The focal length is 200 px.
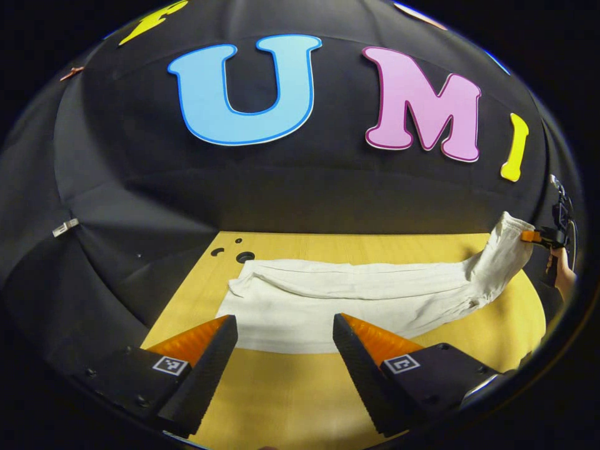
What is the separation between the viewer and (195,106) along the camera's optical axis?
31.1cm

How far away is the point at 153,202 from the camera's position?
50.4cm

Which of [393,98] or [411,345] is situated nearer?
[411,345]

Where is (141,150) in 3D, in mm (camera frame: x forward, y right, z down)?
(371, -414, -231)

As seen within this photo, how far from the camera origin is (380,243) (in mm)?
593

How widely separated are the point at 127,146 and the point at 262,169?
0.40 m

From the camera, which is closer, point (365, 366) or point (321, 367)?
point (365, 366)

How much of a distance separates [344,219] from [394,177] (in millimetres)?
200

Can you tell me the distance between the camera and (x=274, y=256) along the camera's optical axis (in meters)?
0.56

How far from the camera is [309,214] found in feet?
1.84

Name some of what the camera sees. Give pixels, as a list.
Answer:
- wooden table [284,400]

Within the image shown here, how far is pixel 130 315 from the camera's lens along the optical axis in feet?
1.47

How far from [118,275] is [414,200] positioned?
39.50 inches

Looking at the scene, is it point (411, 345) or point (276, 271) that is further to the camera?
point (276, 271)

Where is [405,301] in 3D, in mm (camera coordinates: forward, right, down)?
(371, 238, 190)

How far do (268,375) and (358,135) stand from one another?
21.47 inches

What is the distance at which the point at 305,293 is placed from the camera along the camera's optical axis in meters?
0.41

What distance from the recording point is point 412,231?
0.60m
